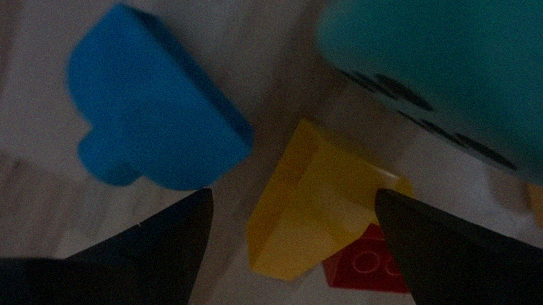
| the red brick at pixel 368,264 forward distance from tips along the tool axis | 0.9 centimeters. |
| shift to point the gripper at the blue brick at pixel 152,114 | Left by 5.2 centimeters, up by 3.6 centimeters. |
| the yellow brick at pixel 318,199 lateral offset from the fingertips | Right by 0.7 centimeters. |
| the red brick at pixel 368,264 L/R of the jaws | Right. |
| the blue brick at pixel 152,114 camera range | 9.5 centimeters. |
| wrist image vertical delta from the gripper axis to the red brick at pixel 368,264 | Down by 3.8 centimeters. |
